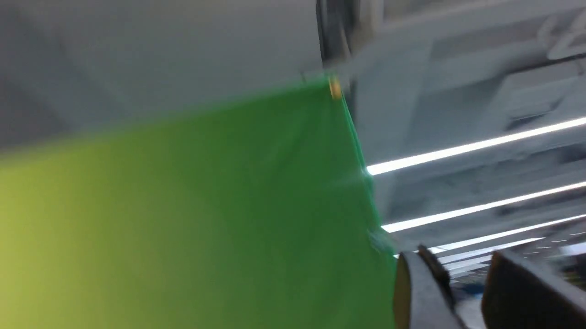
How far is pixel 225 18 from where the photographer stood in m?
0.549
